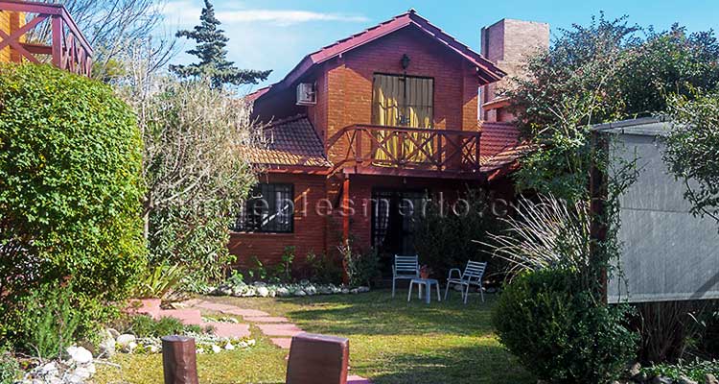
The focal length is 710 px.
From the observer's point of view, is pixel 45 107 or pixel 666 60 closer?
pixel 45 107

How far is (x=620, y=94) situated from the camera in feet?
36.8

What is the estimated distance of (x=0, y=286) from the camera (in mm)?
6633

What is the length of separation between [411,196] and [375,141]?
179 cm

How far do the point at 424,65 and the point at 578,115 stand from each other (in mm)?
10576

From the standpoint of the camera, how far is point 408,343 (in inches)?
357

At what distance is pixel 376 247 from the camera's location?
16766 millimetres

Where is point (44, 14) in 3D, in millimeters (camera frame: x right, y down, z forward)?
(-3831, -2152, 8641)

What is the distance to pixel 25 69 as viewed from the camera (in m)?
6.86

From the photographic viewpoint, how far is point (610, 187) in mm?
6570

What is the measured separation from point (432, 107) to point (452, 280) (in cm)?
535

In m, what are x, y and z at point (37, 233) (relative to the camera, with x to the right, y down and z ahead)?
(-2.97, 0.39, 6.57)

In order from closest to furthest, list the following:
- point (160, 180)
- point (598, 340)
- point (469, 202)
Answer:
point (598, 340) → point (160, 180) → point (469, 202)

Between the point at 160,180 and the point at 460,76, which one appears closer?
the point at 160,180

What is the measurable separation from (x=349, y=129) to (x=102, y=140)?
9.73 metres

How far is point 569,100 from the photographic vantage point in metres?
7.07

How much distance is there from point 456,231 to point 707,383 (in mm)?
9127

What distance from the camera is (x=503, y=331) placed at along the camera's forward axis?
6.76 m

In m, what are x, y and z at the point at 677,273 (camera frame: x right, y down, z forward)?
(3.17, 0.81, 7.08)

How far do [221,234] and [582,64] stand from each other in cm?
803

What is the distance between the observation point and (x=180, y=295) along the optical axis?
428 inches

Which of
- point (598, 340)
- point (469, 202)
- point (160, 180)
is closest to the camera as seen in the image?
point (598, 340)

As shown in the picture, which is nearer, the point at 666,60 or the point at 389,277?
the point at 666,60
